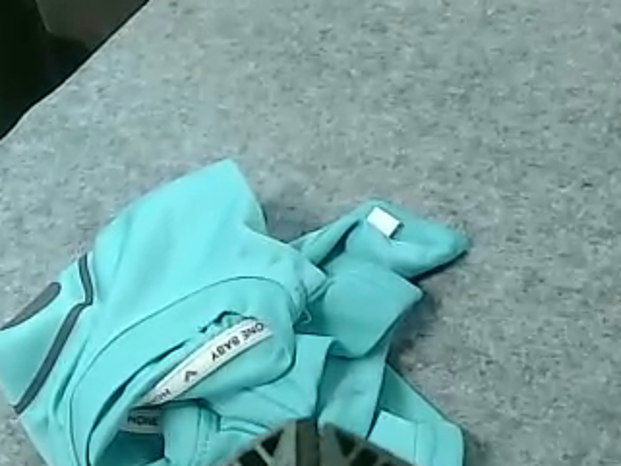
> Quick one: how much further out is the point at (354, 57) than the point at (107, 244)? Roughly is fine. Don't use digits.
Ten centimetres
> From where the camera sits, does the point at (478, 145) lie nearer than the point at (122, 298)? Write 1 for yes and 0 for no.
0
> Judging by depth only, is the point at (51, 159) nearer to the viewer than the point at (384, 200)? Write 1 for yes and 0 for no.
0
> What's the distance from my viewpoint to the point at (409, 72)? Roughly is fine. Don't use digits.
Forty-seven centimetres
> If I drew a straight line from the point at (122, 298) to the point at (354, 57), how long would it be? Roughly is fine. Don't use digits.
Twenty-one centimetres
